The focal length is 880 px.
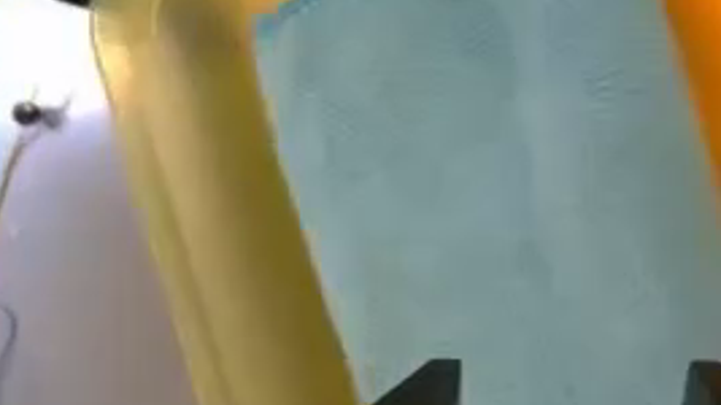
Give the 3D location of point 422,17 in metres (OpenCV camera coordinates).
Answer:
(0.014, -0.039, 0.186)

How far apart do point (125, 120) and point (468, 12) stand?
0.475 ft

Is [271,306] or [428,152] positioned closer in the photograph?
[428,152]

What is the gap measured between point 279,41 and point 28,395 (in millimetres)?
2526

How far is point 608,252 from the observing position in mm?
151

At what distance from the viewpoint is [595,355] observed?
0.152 m

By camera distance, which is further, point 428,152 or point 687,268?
point 428,152

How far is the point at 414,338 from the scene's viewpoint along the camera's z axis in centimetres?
18.4

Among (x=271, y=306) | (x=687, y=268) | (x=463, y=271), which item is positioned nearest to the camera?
(x=687, y=268)

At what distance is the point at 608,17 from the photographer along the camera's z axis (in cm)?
15.6

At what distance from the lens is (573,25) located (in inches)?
6.32

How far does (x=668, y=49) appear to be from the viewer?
15.1cm

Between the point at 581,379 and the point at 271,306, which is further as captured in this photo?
the point at 271,306

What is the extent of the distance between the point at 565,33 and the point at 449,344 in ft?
0.215

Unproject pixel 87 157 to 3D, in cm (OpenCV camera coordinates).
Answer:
(-65.1, -10.5, 227.0)

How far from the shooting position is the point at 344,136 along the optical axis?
201 millimetres

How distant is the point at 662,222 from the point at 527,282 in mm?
29

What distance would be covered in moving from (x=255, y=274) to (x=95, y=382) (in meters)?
2.139

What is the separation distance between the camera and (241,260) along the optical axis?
0.258 m

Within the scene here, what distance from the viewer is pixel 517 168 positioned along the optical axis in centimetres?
16.7

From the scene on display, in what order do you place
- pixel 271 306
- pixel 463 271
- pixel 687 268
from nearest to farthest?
pixel 687 268, pixel 463 271, pixel 271 306

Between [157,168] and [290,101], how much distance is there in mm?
78

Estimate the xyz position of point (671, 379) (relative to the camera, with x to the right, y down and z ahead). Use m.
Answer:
(0.053, 0.030, 0.142)
